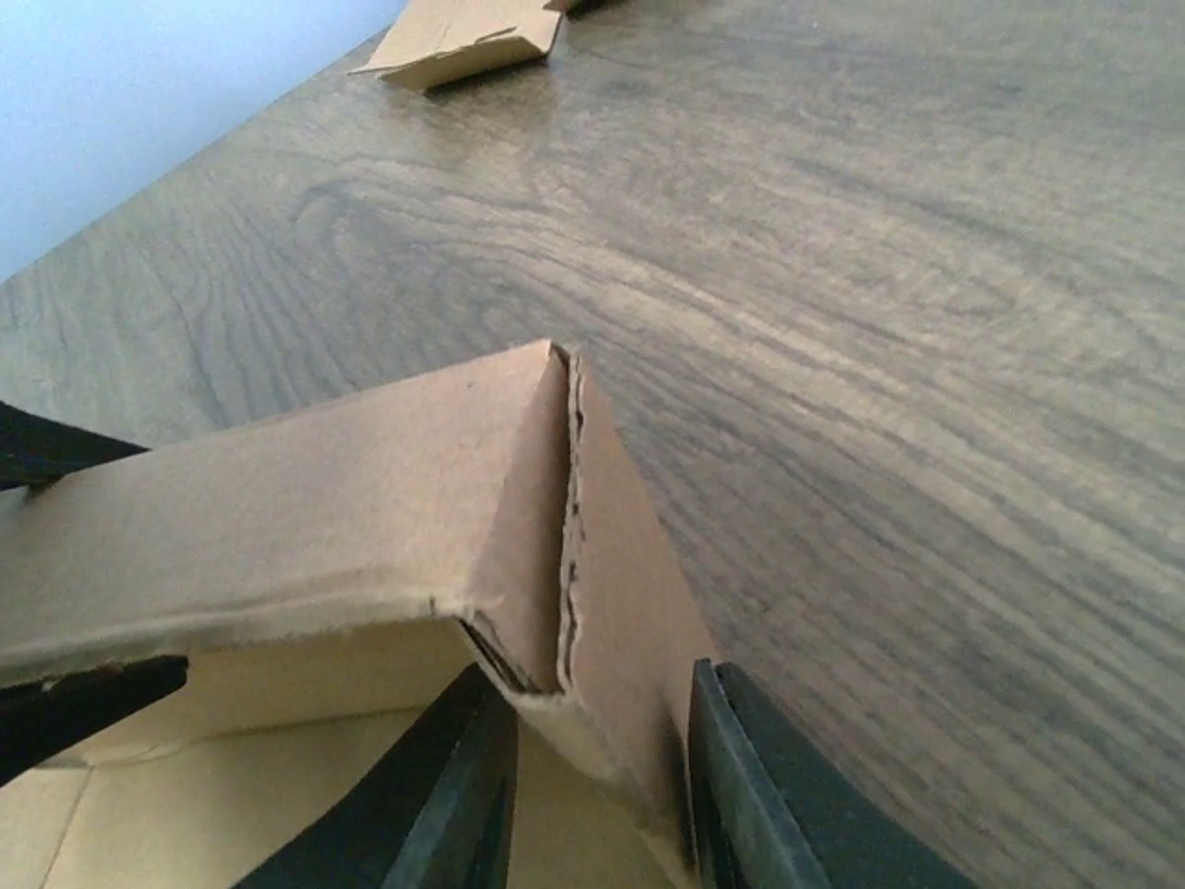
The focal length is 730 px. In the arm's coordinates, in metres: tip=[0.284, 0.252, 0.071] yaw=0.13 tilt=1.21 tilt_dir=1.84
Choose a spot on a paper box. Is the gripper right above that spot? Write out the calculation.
Paper box: pixel (343, 550)
Going straight down, the gripper lands at: (600, 705)
Gap right in the picture ≈ -0.016 m
Gap up in the picture ≈ 0.003 m
Picture right, in the arm's axes = (cos(yaw), sin(yaw)) = (cos(0.13), sin(0.13)) = (0.992, 0.130)
Picture up, in the arm's axes = (-sin(yaw), cos(yaw)) = (-0.130, 0.992)
Move = gap right × picture right + gap up × picture up = -0.016 × (0.992, 0.130) + 0.003 × (-0.130, 0.992) = (-0.016, 0.001) m
Goal = tip + move = (0.284, 0.252) + (-0.016, 0.001) = (0.268, 0.253) m
Distance to move = √((-0.016)² + 0.001²) = 0.016 m
Lined up (within 0.02 m)? 0.016 < 0.02, so yes
